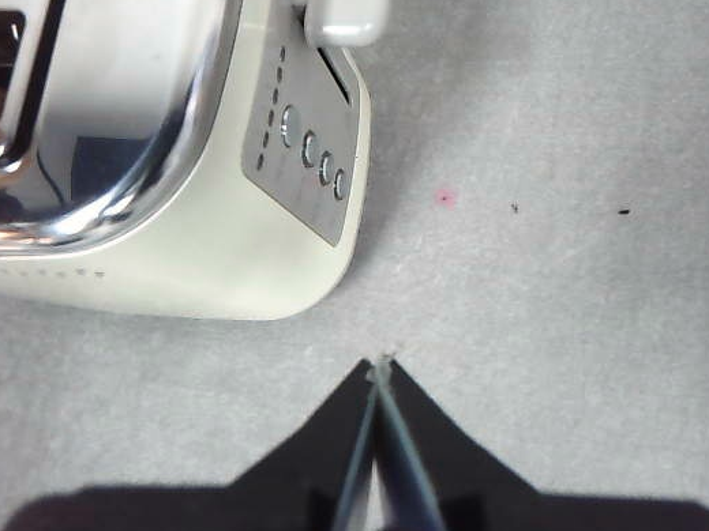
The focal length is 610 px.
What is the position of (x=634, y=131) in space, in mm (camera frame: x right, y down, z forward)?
(144, -69, 309)

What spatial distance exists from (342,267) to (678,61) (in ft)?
0.669

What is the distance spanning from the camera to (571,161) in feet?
1.030

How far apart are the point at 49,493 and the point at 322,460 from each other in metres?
0.330

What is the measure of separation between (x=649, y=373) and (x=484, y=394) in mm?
78

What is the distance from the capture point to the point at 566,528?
55 millimetres

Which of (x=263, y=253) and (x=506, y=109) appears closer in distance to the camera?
(x=263, y=253)

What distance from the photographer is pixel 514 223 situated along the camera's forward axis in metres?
0.316

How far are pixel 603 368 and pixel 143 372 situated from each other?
246mm

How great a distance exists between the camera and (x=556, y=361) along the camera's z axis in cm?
29.8

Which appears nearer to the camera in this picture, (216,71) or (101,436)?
(216,71)

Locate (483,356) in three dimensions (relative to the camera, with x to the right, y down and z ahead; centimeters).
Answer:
(6.5, 4.6, 30.7)

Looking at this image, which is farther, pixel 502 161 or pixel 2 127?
pixel 502 161

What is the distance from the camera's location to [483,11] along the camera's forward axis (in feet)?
1.126

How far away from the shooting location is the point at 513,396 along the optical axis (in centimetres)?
30.0

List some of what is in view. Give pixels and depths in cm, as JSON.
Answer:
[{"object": "lever", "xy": [348, 4], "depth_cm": 21.0}]

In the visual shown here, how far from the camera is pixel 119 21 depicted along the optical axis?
17.0 centimetres

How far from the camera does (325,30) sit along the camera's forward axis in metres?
0.210
